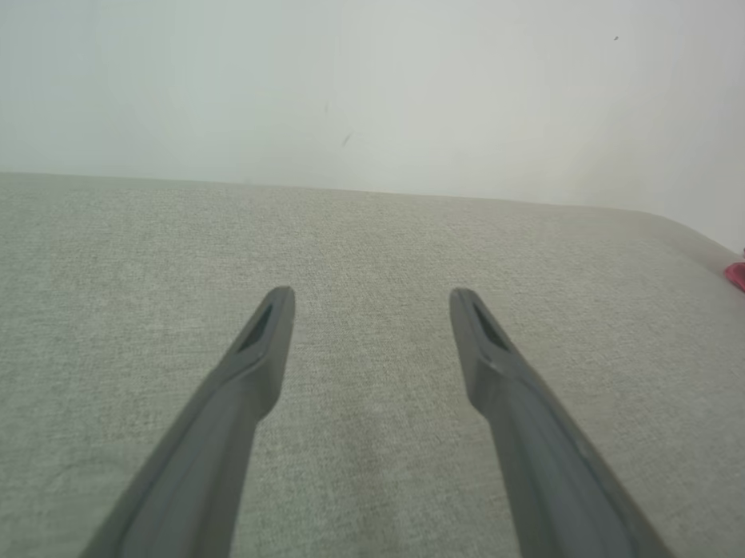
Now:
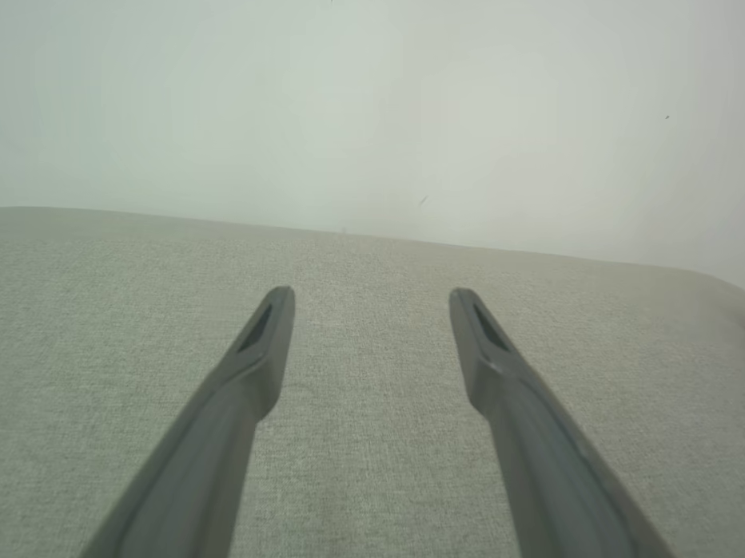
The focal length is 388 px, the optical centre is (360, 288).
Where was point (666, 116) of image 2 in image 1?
[614, 37]
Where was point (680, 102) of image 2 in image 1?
[629, 20]
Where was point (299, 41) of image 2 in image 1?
out of view
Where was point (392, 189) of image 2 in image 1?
[306, 128]
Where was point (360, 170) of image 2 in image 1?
[262, 103]
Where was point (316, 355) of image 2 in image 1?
[153, 389]
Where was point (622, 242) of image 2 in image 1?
[565, 184]
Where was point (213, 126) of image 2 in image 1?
[44, 44]
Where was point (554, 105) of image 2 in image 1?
[494, 19]
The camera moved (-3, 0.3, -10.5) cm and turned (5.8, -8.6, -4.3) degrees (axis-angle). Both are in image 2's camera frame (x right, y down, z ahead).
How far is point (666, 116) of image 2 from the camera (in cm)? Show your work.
Same point in image 1: (614, 37)
Lens distortion: too large to triangulate
Depth ≈ 62.2 cm
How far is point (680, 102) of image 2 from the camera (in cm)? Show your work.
Same point in image 1: (629, 20)
Lens distortion: too large to triangulate
Depth ≈ 61.2 cm
